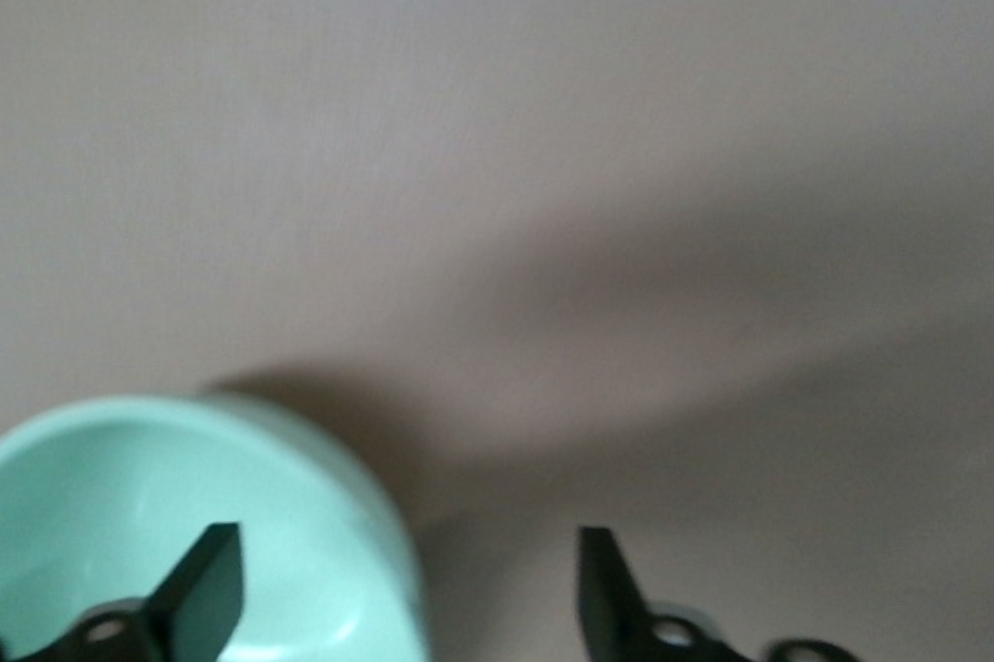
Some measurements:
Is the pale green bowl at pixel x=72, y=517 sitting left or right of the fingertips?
Left.
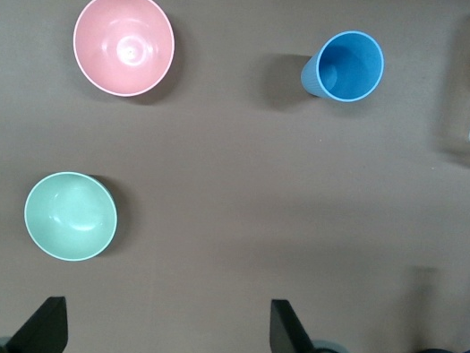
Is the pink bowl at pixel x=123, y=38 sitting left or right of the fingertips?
Left.
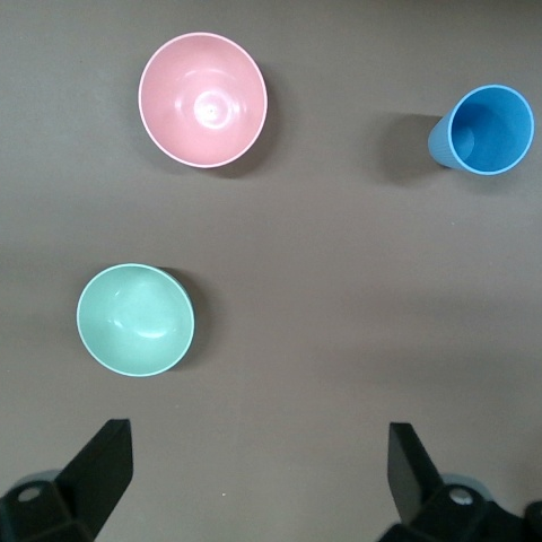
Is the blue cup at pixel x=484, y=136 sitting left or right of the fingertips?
Right.
